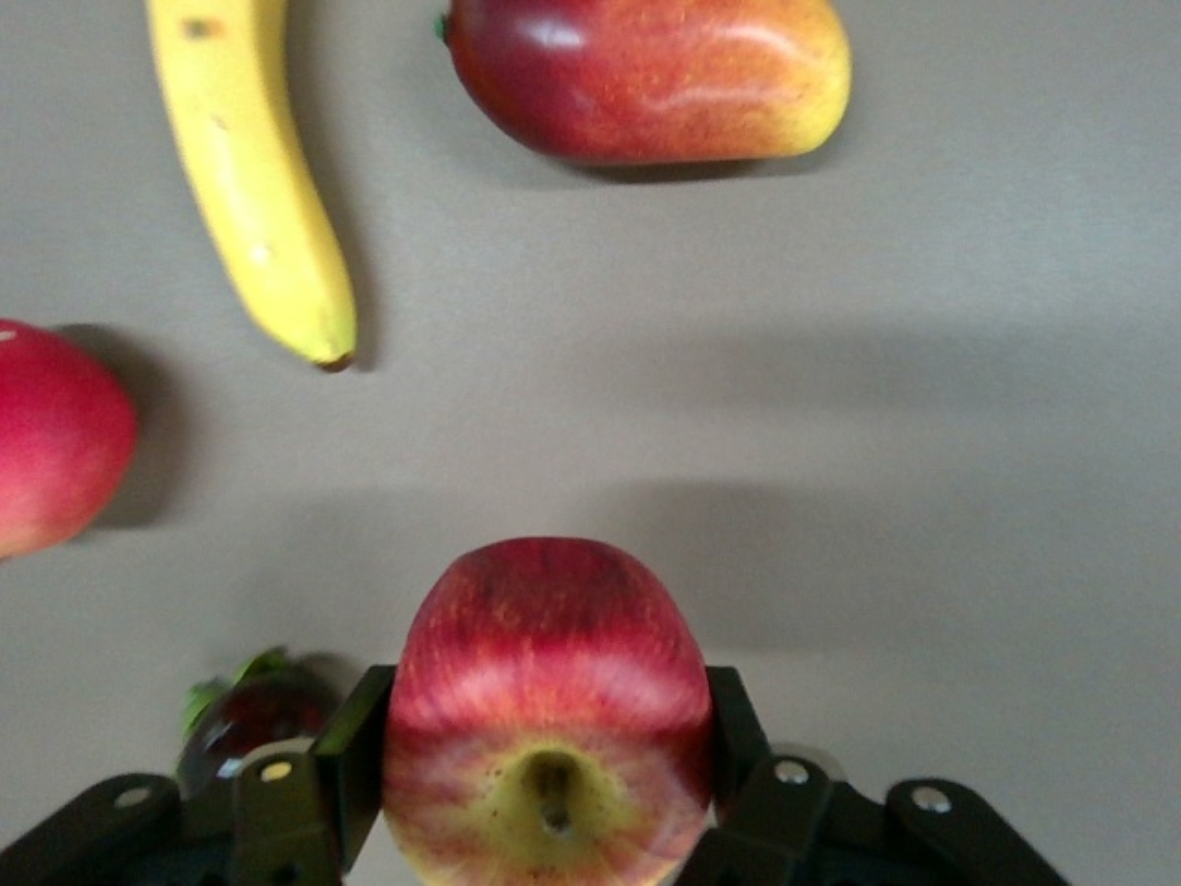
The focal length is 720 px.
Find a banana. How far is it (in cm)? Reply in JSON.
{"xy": [218, 50], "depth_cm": 21.6}
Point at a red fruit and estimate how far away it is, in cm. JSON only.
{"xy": [593, 82], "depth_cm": 19.8}
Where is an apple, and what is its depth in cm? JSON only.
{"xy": [547, 761], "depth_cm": 13.2}
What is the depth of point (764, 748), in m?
0.122
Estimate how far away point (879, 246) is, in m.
0.253
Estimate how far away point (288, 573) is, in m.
0.285
